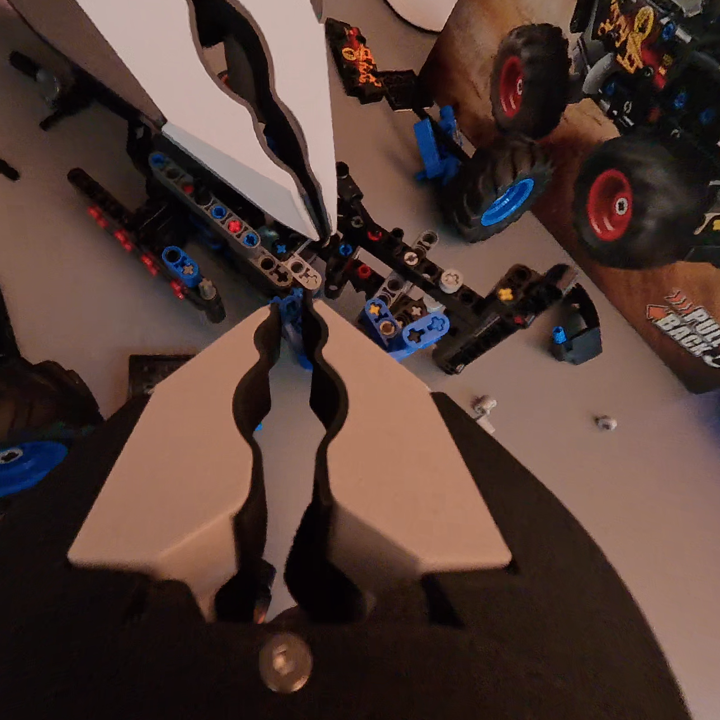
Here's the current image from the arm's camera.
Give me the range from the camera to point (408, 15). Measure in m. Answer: about 0.333 m
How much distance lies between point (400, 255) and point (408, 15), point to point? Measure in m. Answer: about 0.275 m
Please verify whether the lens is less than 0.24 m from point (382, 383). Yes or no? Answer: yes
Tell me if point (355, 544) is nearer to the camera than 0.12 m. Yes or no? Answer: yes
